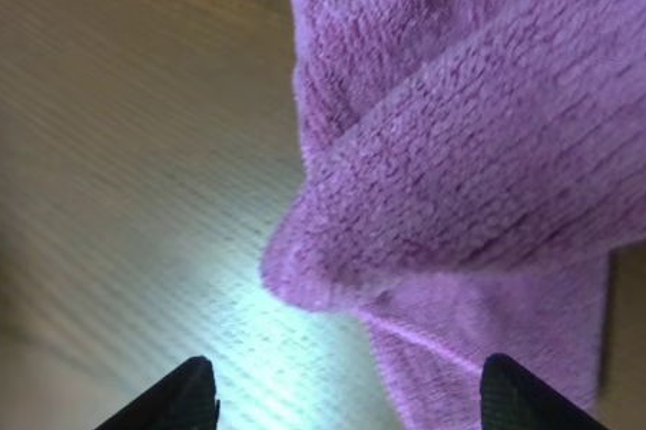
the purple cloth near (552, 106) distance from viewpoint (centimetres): 11.3
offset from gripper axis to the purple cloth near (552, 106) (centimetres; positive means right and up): 5.1, 4.9
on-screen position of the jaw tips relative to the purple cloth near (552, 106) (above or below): below
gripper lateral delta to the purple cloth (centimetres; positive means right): 5.1
